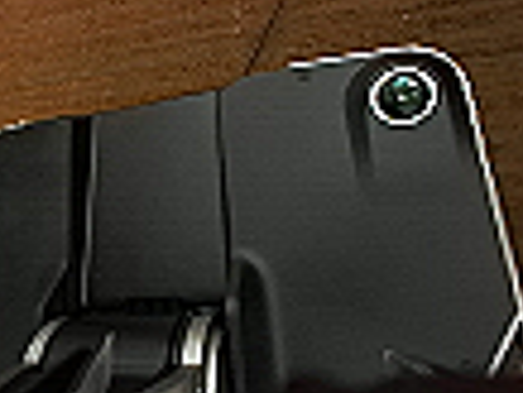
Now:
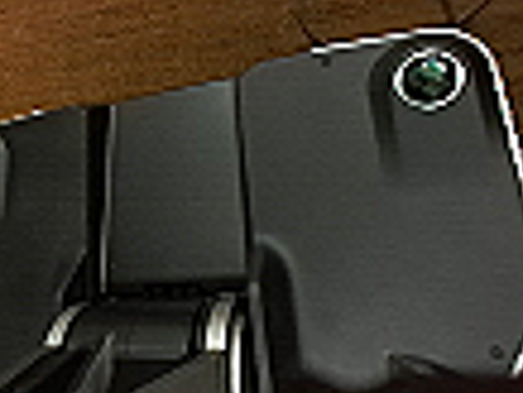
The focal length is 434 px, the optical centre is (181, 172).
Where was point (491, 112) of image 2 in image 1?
[463, 131]
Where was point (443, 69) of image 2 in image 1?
[416, 87]
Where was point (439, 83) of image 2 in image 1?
[412, 101]
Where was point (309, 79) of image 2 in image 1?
[288, 93]
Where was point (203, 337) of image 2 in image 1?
[180, 352]
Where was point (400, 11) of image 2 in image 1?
[379, 26]
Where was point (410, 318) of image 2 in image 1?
[384, 331]
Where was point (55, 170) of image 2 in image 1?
[37, 182]
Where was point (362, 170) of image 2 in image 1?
[338, 184]
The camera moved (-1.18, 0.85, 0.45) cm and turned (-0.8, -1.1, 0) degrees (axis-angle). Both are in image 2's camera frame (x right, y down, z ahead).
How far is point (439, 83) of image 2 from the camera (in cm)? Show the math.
In image 1: (412, 101)
Lens distortion: small
With the camera's turn undone = (412, 101) rotated by (0.8, 1.1, 0) degrees = (423, 94)
Shift in x = 423 - 439 = -16 px
Pixels from centre = 423 - 181 = 242 px
Depth = (focal length * move right - pixels from centre * move ahead) / shift = (434 * (-1.18) - 242 * 0.45) / (-16) = (-512.12 - 108.9) / (-16) = -621.02 / (-16) = 38.8 cm
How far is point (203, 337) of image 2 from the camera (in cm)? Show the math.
In image 1: (180, 352)
Lens distortion: small
With the camera's turn undone = (180, 352) rotated by (0.8, 1.1, 0) degrees = (188, 345)
Shift in x = 188 - 203 = -15 px
Pixels from centre = 188 - 181 = 7 px
Depth = (focal length * move right - pixels from centre * move ahead) / shift = (434 * (-1.18) - 7 * 0.45) / (-15) = (-512.12 - 3.15) / (-15) = -515.27 / (-15) = 34.4 cm
